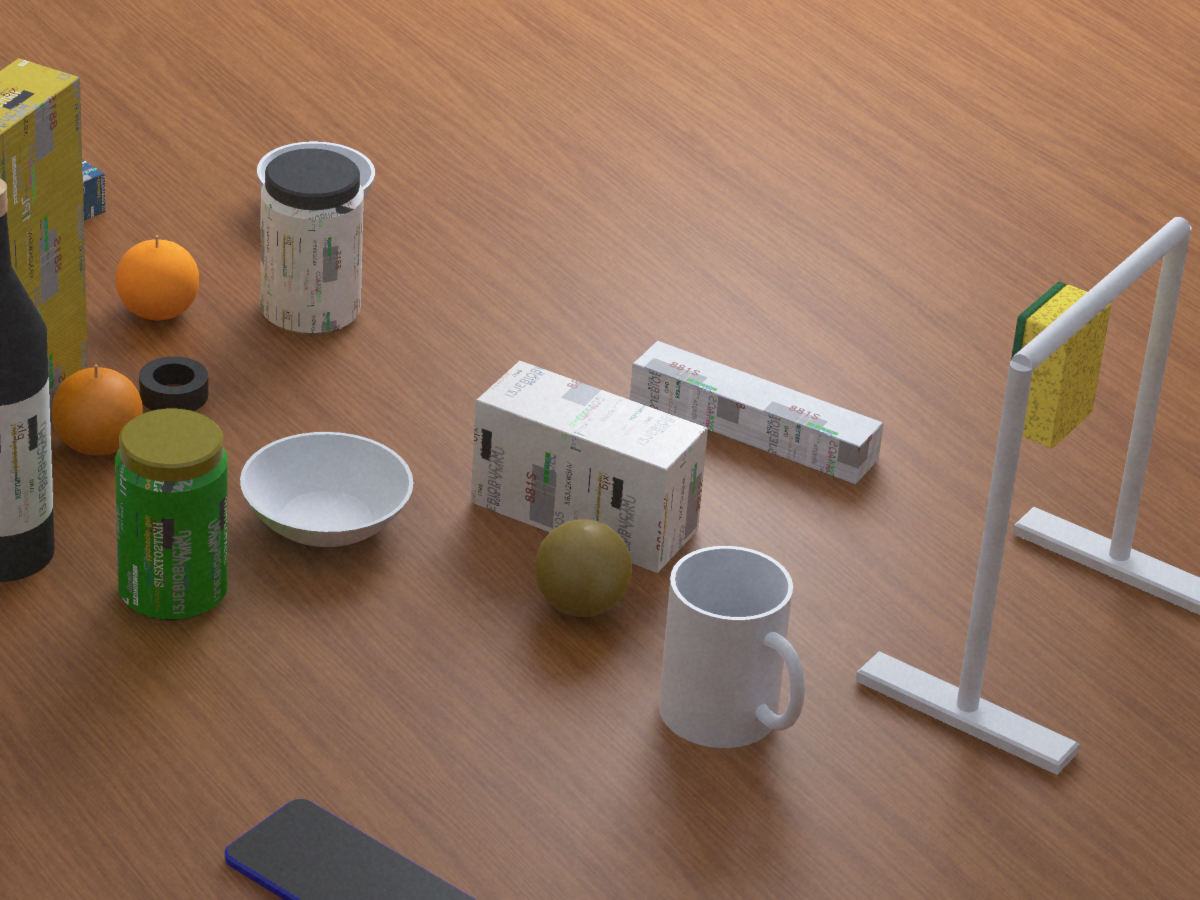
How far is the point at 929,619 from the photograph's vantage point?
243.0cm

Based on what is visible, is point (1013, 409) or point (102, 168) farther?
point (102, 168)

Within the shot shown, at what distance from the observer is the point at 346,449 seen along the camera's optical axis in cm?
251.1

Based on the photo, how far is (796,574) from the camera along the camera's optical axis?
2.465m

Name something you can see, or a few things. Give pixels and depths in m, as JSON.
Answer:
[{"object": "sponge", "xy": [1063, 369], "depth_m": 2.241}, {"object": "jar", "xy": [311, 241], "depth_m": 2.630}]

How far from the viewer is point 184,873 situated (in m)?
2.161

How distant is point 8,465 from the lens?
2344 millimetres

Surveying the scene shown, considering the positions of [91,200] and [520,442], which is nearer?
[520,442]

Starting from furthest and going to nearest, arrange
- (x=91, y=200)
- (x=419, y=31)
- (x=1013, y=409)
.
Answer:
1. (x=419, y=31)
2. (x=91, y=200)
3. (x=1013, y=409)

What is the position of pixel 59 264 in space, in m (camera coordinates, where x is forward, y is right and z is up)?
(2.495, -0.398, 0.136)

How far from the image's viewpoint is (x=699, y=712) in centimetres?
228.4

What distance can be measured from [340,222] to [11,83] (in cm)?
31.2

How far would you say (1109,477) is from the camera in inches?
102.07

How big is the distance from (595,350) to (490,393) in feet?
0.793

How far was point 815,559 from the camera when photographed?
8.142 feet

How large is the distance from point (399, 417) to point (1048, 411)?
1.849 ft

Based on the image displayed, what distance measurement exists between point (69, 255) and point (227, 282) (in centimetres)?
25.5

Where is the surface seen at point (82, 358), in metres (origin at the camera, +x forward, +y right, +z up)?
(2.570, -0.392, 0.069)
